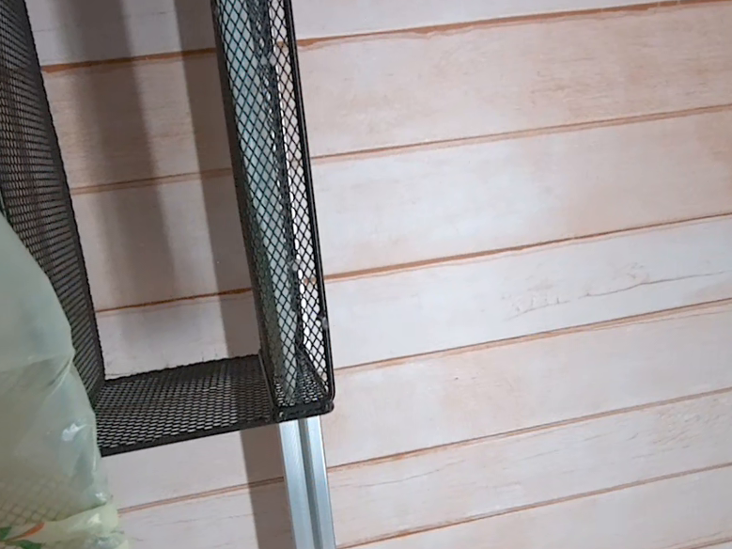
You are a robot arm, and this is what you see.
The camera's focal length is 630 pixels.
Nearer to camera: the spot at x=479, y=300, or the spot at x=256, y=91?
spot at x=256, y=91
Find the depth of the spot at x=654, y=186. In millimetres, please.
491
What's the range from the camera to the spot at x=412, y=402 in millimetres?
475
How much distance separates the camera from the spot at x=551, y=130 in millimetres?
466
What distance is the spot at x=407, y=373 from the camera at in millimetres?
470
